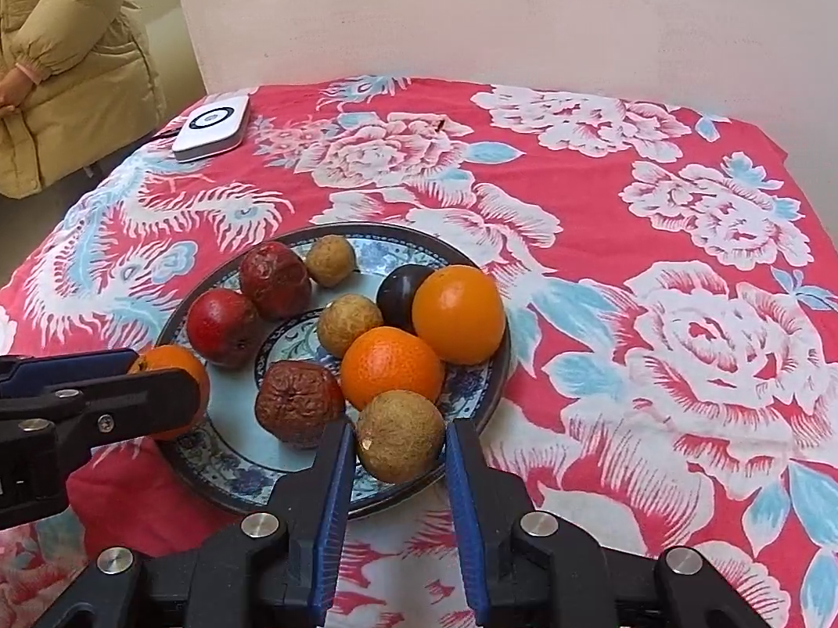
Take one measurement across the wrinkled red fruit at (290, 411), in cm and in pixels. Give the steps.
True size ~ 2.9 cm
Endpoints: (271, 434), (327, 369)
Size in the image = sqrt((327 - 271)**2 + (434 - 369)**2) = 86 px
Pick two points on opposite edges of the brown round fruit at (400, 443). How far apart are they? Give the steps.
True size ~ 2.4 cm
Endpoints: (400, 390), (400, 484)
Size in the image = 484 - 390 = 94 px
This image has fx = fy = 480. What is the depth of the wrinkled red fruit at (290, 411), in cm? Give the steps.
Distance = focal length * true size / size in the image = 480 * 2.9 / 86 = 16.2 cm
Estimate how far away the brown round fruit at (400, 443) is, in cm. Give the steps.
Distance = focal length * true size / size in the image = 480 * 2.4 / 94 = 12.3 cm
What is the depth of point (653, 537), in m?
0.129
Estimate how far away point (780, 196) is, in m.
0.253
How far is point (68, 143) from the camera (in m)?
0.636
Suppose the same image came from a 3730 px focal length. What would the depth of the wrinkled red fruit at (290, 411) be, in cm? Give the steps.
Distance = focal length * true size / size in the image = 3730 * 2.9 / 86 = 125.8 cm
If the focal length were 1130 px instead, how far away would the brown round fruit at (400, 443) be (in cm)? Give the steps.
Distance = focal length * true size / size in the image = 1130 * 2.4 / 94 = 28.9 cm
